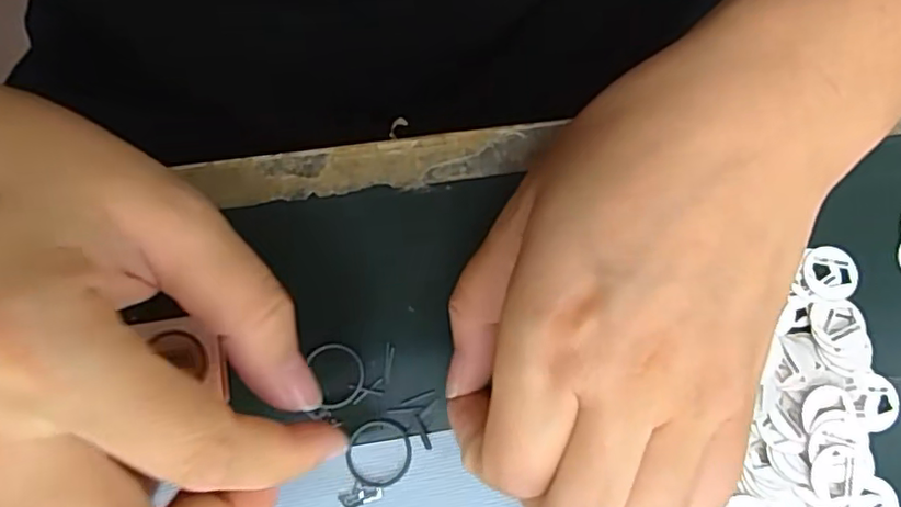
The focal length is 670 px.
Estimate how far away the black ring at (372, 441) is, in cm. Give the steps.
Edge pixels: (380, 418), (380, 488)
True span: about 2.2 cm
Span in pixels = 488 - 418 = 70 px
Distance = focal length * true span / span in pixels = 670 * 2.2 / 70 = 21.1 cm
